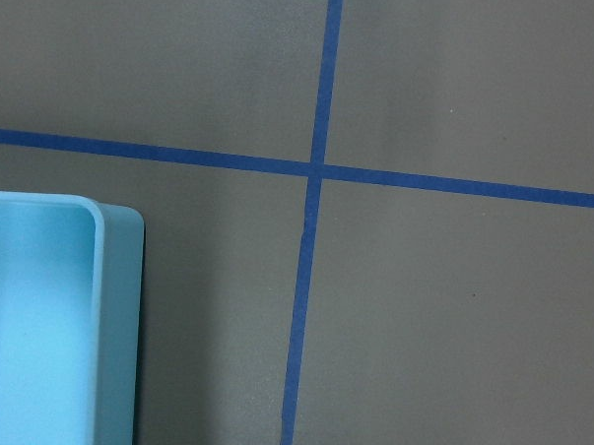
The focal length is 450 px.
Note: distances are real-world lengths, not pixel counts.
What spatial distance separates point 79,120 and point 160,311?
14.9 cm

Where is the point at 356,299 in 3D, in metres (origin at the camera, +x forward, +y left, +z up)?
(0.337, -0.044, -0.057)

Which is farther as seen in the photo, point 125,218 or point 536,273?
point 536,273

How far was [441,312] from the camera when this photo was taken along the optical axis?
34.1 cm

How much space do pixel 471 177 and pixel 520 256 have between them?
7.0 cm

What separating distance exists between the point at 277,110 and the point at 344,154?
2.27 inches

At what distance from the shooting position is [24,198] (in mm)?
220

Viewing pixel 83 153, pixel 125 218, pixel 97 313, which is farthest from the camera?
pixel 83 153

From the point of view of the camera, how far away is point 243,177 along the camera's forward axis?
32.8 centimetres

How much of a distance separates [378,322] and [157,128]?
215mm

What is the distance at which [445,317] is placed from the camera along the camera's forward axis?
34.1 centimetres

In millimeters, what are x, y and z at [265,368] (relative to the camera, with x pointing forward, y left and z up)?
(338, 23, -108)

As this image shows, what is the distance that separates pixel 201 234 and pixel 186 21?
0.153m

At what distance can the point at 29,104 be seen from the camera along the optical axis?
12.52 inches

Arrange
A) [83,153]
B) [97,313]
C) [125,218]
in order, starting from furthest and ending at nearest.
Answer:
1. [83,153]
2. [125,218]
3. [97,313]

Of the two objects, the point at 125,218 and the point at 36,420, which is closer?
the point at 125,218

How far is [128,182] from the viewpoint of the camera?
32.5cm

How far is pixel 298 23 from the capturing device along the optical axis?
32.3cm

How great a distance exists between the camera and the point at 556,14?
0.330m

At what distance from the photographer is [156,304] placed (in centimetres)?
33.1

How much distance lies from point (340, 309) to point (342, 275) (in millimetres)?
26

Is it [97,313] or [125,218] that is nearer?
[97,313]

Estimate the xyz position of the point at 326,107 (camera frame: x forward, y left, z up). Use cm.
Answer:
(32.7, -2.1, 8.3)
